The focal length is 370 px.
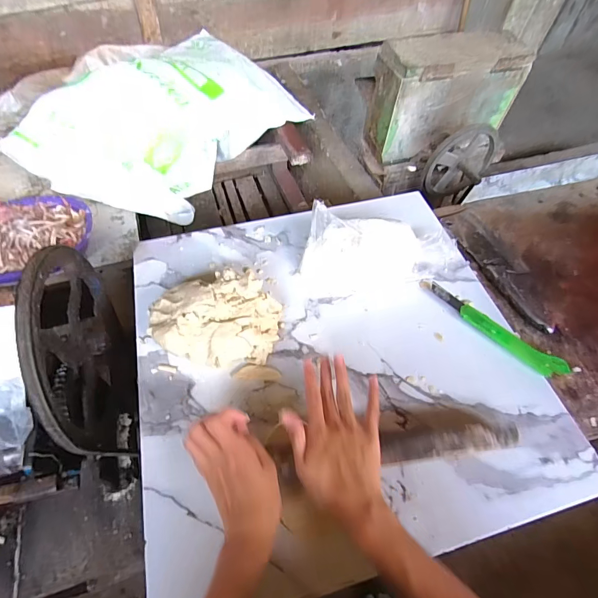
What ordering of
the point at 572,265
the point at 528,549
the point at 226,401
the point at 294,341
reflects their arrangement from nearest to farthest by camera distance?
the point at 226,401
the point at 294,341
the point at 572,265
the point at 528,549

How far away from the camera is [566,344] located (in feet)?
1.671

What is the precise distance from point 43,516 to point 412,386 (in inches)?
22.94

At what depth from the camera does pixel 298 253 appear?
57.3 cm

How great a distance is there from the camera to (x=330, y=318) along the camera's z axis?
0.512 m

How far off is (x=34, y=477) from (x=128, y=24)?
52.83 inches

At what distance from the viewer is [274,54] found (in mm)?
1411

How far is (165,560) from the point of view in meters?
0.358

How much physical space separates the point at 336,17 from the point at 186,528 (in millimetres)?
1682

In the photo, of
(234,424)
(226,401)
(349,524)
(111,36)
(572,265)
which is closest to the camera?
(349,524)

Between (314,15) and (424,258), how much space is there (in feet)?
4.253

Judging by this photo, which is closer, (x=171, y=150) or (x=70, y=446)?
(x=70, y=446)

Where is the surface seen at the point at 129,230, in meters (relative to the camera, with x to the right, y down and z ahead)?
(-0.402, -0.163, 0.873)

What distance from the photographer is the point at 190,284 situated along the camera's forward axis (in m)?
0.487

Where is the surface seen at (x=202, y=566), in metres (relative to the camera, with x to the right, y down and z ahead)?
(-0.093, 0.258, 0.356)

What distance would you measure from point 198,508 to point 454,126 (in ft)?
3.337

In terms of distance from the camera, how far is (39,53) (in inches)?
45.05

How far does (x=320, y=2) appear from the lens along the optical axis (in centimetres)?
134.3

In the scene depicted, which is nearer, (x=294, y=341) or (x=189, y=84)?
(x=294, y=341)

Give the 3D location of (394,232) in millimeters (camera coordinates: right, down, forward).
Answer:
(133, -93, 515)

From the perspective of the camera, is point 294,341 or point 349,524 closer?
point 349,524

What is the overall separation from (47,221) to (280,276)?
1.795 ft

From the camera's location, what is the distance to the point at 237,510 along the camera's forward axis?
33.4cm
